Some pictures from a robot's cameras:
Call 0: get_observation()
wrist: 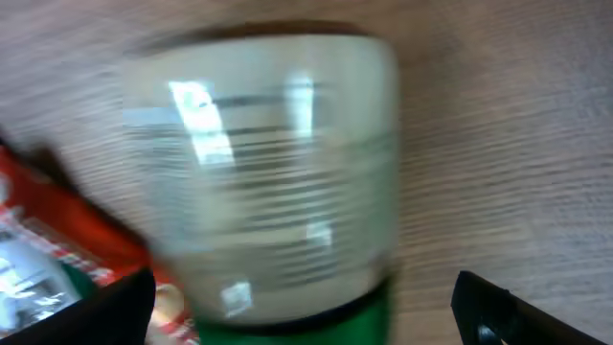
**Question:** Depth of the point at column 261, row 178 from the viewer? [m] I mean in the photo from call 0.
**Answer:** Approximately 0.122 metres

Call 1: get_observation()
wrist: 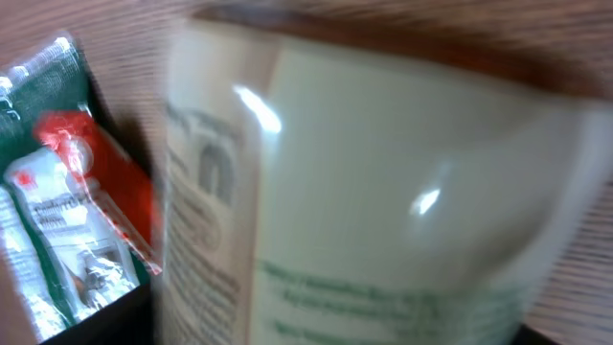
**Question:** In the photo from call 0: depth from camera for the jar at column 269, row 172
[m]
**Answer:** Approximately 0.121 metres

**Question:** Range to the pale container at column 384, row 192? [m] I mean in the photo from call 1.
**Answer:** Approximately 0.093 metres

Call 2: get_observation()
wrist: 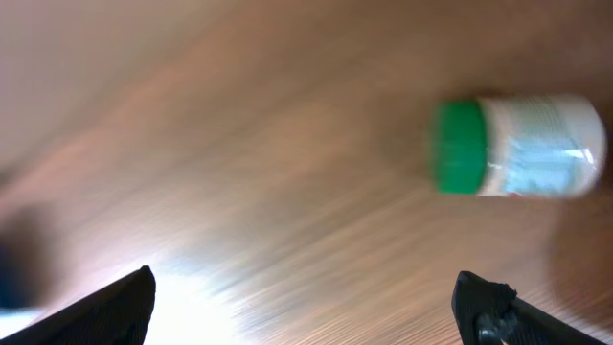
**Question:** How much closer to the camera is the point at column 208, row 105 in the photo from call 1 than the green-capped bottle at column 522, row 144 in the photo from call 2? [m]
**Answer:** 0.069 metres

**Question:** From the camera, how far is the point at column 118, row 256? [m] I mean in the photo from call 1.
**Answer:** Approximately 0.144 metres

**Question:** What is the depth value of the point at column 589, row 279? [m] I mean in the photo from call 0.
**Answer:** Approximately 0.126 metres

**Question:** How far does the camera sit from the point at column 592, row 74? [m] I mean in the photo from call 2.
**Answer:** Approximately 0.228 metres

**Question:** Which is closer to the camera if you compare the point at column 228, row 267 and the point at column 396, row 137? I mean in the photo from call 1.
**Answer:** The point at column 396, row 137

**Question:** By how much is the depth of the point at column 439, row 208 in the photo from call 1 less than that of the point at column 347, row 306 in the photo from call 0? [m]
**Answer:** 0.048 metres

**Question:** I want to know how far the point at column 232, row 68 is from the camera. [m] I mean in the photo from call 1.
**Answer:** Approximately 0.104 metres

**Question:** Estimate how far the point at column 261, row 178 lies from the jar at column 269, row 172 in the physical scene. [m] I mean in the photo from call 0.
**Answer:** Approximately 0.004 metres

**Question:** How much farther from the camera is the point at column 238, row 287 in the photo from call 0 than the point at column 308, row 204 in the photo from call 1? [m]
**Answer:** 0.032 metres

